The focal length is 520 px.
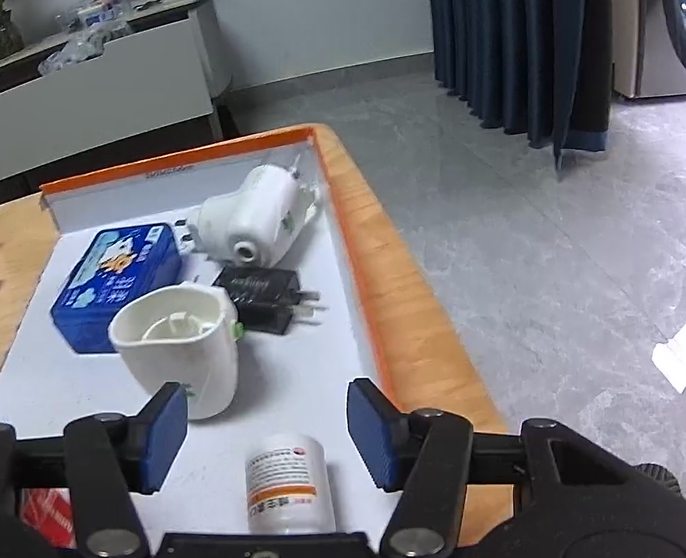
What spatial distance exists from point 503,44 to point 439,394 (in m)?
1.183

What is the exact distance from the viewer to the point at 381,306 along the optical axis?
0.906 ft

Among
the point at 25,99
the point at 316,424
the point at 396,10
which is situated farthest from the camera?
the point at 396,10

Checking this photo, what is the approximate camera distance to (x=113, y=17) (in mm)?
1043

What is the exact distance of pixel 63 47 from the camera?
995mm

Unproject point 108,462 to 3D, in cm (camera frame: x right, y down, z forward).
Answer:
(-3.7, 3.0, 7.4)

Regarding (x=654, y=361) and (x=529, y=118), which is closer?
(x=654, y=361)

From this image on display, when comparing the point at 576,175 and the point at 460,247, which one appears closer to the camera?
the point at 460,247

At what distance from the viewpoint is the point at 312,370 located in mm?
260

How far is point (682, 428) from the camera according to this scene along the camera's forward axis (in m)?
0.611

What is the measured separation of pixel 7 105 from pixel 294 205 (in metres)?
1.009

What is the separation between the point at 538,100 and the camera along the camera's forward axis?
1.133 meters

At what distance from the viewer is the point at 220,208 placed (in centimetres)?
30.3

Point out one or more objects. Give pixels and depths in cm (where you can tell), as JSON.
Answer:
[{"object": "orange-rimmed tray", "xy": [359, 281], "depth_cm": 24.5}, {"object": "pill bottle", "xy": [287, 483]}]

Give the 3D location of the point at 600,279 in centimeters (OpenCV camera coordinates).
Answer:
(46.3, 0.3, 84.7)

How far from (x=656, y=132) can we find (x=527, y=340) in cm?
94.5

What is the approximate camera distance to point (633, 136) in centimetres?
124.3

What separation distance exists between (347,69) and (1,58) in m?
1.082
